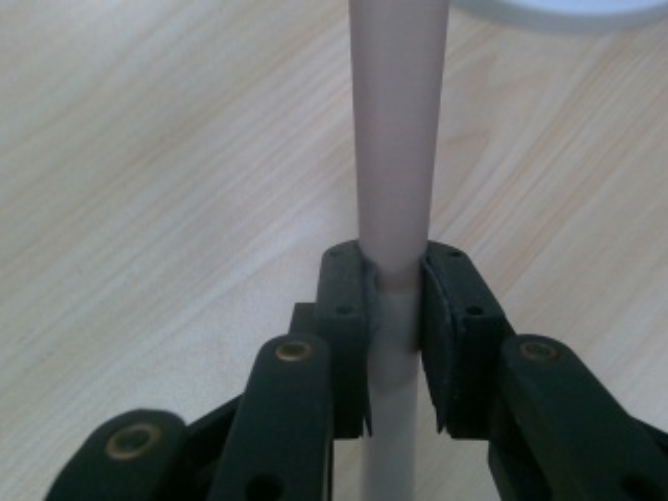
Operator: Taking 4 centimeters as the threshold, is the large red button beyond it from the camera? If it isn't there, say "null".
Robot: null
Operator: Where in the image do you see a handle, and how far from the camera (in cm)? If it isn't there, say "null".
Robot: (393, 209), 9 centimeters
